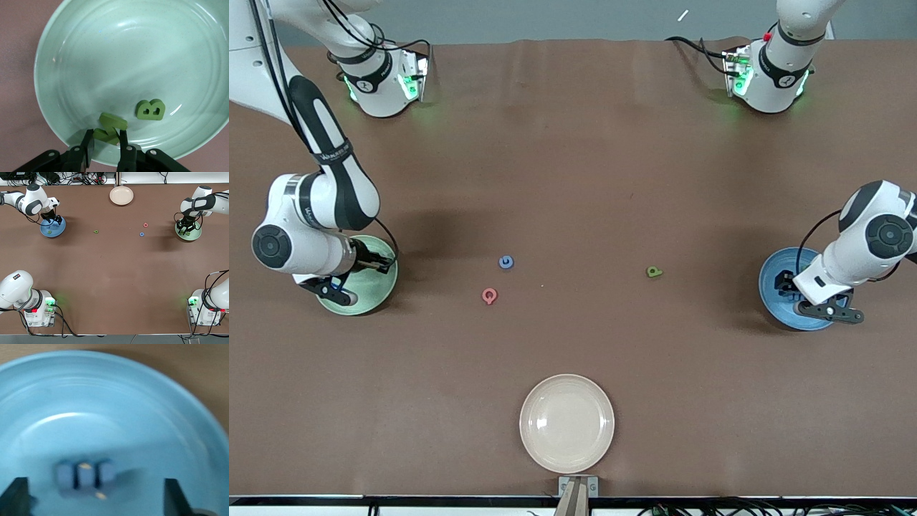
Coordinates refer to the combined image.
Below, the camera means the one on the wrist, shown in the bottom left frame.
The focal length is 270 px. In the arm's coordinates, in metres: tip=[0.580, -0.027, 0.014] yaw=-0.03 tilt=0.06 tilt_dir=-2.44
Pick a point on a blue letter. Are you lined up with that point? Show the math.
Blue letter: pixel (85, 477)
Spot straight below the gripper: (97, 491)
Error right in the picture: about -0.007 m
Error up in the picture: about 0.009 m
Picture right, in the arm's axes = (cos(yaw), sin(yaw)) = (cos(-0.03), sin(-0.03)) = (1.000, -0.030)
Picture up, in the arm's axes = (-sin(yaw), cos(yaw)) = (0.030, 1.000)
Move = error right * picture right + error up * picture up = -0.007 * (1.000, -0.030) + 0.009 * (0.030, 1.000) = (-0.007, 0.009) m
Goal = tip + move = (0.580, -0.027) + (-0.007, 0.009) = (0.573, -0.018) m
Distance to move = sqrt((-0.007)^2 + 0.009^2) = 0.011 m
Lined up (within 0.02 m)? 0.011 < 0.02, so yes
